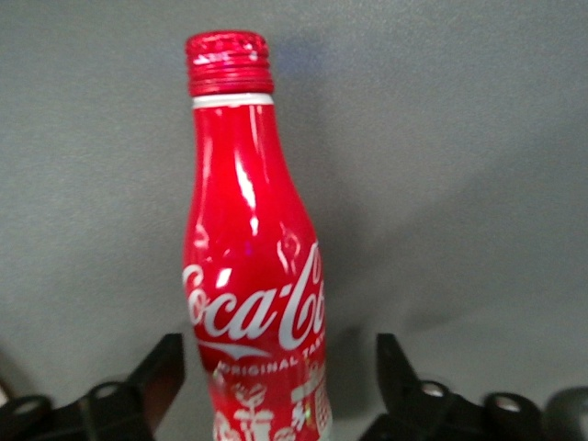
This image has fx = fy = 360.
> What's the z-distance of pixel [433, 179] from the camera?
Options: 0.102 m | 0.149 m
0.149 m
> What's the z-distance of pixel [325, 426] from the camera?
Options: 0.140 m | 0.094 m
0.140 m
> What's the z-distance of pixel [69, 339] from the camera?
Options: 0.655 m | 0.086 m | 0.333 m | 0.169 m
0.169 m
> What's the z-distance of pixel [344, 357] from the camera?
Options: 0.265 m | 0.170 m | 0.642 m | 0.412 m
0.170 m
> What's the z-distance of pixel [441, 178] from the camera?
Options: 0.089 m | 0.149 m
0.149 m
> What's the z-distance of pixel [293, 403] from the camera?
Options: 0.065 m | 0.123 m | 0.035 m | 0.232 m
0.123 m
